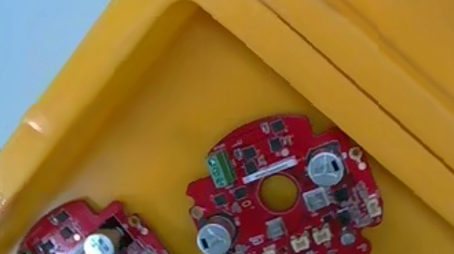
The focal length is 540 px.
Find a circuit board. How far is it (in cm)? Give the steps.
Location: (323, 236)
Endpoints: (197, 243), (370, 173)
Apparent size = sqrt((370 - 197)^2 + (243 - 173)^2) = 187 px
Real size ≈ 8.9 cm
Distance from the camera = focal length * real size / apparent size = 540 * 8.9 / 187 = 25.7 cm
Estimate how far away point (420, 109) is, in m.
0.196
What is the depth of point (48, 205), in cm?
28.4
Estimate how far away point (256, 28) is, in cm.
19.1
